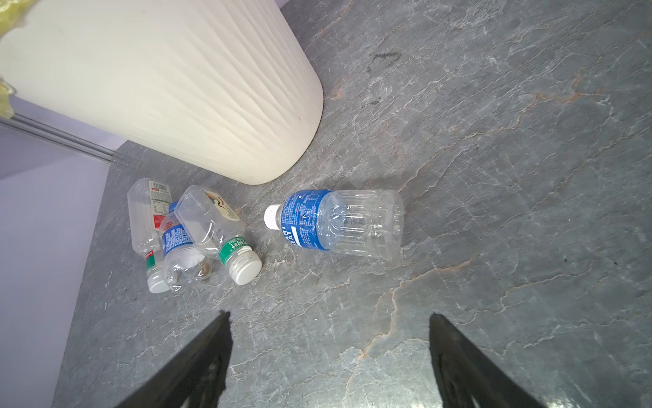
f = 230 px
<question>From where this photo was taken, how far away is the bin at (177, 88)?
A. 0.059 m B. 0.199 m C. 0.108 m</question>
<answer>B</answer>
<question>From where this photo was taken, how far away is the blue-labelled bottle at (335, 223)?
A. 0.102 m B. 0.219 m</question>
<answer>B</answer>
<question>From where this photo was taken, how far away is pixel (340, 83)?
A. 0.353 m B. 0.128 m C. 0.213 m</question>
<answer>A</answer>
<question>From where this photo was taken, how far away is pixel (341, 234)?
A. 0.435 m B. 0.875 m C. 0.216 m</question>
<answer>C</answer>
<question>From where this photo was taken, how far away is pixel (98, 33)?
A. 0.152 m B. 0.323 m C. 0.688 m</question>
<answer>A</answer>
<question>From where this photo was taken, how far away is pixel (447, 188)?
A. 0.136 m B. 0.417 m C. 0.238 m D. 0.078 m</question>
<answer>C</answer>
